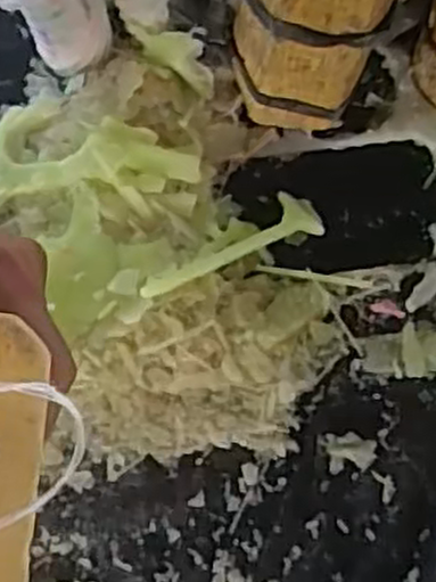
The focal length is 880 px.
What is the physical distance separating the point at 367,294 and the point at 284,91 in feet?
0.489

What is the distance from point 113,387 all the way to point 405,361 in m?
0.196

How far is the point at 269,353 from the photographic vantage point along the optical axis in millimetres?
581

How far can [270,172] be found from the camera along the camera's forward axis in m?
0.628

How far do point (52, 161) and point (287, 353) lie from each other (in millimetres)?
207

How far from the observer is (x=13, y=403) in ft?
0.842

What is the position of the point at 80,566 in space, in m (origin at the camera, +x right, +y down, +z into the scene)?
(-0.086, 0.169, 0.553)

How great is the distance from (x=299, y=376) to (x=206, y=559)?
5.06 inches

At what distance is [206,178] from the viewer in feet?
2.009

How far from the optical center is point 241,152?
62.3 centimetres

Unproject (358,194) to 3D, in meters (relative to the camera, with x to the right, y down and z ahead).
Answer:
(0.100, -0.070, 0.630)

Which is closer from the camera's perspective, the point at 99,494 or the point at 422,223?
the point at 99,494

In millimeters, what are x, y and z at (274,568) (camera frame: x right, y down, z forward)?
(34, 171, 562)

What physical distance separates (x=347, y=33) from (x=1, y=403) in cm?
35.1

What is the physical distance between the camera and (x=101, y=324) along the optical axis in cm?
57.5

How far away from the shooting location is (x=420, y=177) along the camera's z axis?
2.080 ft

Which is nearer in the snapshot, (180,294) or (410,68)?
(180,294)

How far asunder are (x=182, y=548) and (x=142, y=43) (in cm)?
34.3

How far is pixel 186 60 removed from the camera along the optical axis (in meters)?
0.607

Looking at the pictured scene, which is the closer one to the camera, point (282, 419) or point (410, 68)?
point (282, 419)

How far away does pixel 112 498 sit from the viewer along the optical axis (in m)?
0.563
